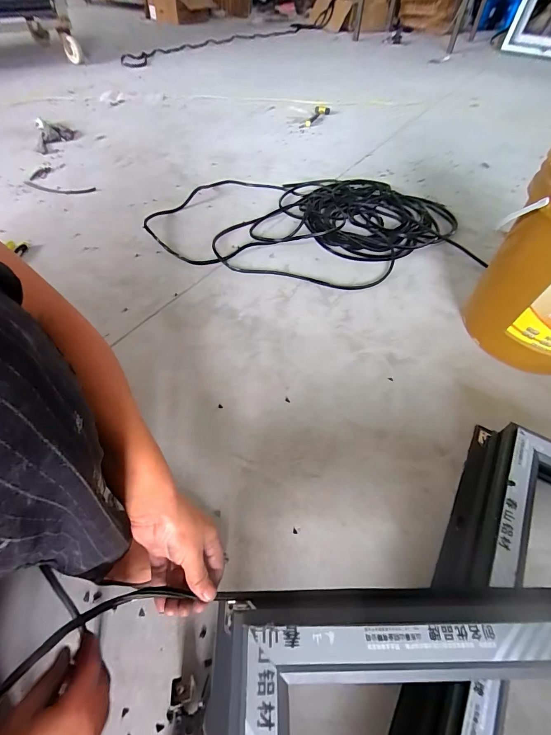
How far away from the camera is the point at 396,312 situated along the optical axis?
79.3cm

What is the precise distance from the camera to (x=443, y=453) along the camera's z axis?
0.576m

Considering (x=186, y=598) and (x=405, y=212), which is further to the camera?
(x=405, y=212)

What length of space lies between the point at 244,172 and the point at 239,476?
1.139m

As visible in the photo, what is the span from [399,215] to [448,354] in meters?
0.555

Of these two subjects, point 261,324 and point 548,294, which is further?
point 261,324

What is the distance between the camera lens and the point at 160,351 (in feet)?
2.255

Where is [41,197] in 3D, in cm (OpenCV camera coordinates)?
(-77.7, -56.4, 109.5)

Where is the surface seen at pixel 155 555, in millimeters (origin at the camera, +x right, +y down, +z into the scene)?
(-137, 214, 376)

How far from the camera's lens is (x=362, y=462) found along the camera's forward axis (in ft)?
1.859

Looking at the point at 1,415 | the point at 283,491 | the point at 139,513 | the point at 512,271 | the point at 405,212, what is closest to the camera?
the point at 1,415

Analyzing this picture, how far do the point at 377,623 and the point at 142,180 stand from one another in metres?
1.431

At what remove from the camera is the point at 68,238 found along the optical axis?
96.8 centimetres

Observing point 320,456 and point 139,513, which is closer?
point 139,513

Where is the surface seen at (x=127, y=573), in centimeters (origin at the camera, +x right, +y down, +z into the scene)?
(-18.1, 25.2, 40.4)

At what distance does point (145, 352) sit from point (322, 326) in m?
0.389

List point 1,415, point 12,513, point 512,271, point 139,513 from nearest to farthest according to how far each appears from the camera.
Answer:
point 1,415
point 12,513
point 139,513
point 512,271

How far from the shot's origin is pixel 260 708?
266 mm

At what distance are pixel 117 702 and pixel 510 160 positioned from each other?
6.320ft

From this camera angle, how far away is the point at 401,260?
919 millimetres

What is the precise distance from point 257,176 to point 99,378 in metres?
1.174

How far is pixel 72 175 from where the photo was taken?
121.6 cm

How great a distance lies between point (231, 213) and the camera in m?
1.105
